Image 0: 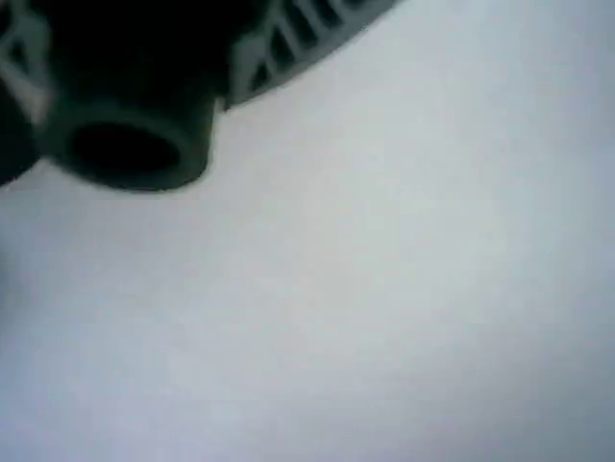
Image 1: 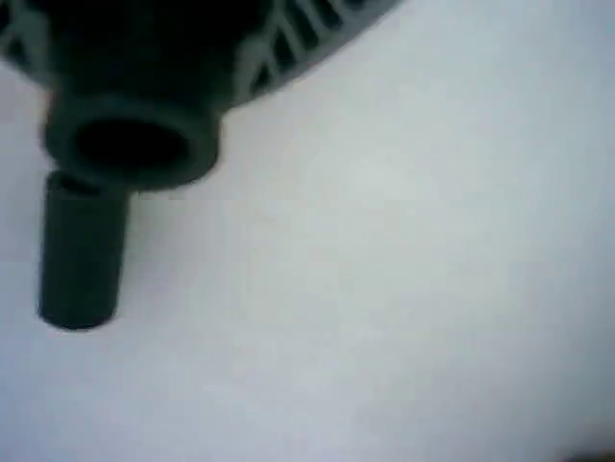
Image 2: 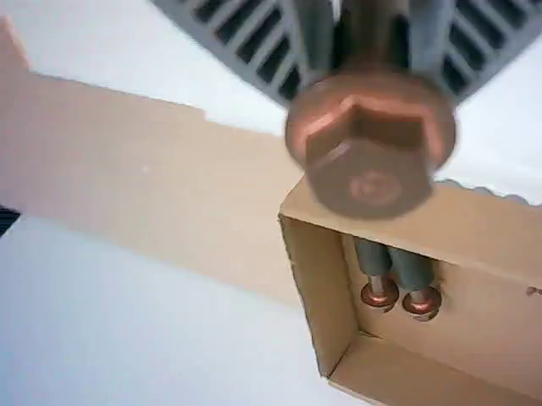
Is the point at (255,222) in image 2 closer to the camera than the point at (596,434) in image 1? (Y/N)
N
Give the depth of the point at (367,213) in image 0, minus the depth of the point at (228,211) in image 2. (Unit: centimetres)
-13.5
